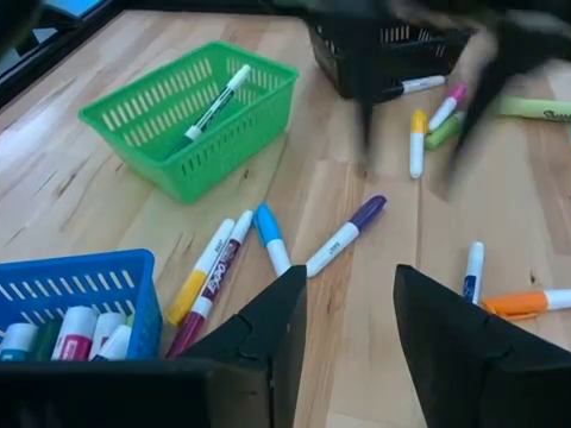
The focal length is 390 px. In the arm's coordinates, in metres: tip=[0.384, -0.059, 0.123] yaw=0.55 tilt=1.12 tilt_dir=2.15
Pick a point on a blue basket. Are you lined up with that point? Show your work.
Blue basket: pixel (48, 303)
Where the gripper would land if lowered vertically: (354, 425)
Gap right in the picture ≈ -0.177 m
Gap up in the picture ≈ 0.058 m
Picture right, in the arm's axes = (cos(yaw), sin(yaw)) = (cos(0.55), sin(0.55)) = (0.853, 0.523)
Picture up, in the arm's axes = (-sin(yaw), cos(yaw)) = (-0.523, 0.853)
Move = gap right × picture right + gap up × picture up = -0.177 × (0.853, 0.523) + 0.058 × (-0.523, 0.853) = (-0.181, -0.043) m
Goal = tip + move = (0.384, -0.059) + (-0.181, -0.043) = (0.203, -0.102) m
Distance to move = √((-0.181)² + (-0.043)²) = 0.186 m
Lined up (within 0.02 m)? 0.186 ≥ 0.02, so no
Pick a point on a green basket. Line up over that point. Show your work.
Green basket: pixel (190, 113)
Where the gripper would land if lowered vertically: (354, 425)
Gap right in the picture ≈ -0.143 m
Gap up in the picture ≈ 0.274 m
Picture right, in the arm's axes = (cos(yaw), sin(yaw)) = (cos(0.55), sin(0.55)) = (0.853, 0.523)
Picture up, in the arm's axes = (-sin(yaw), cos(yaw)) = (-0.523, 0.853)
Move = gap right × picture right + gap up × picture up = -0.143 × (0.853, 0.523) + 0.274 × (-0.523, 0.853) = (-0.265, 0.159) m
Goal = tip + move = (0.384, -0.059) + (-0.265, 0.159) = (0.119, 0.100) m
Distance to move = √((-0.265)² + 0.159²) = 0.309 m
Already lined up (within 0.02 m)? 0.309 ≥ 0.02, so no
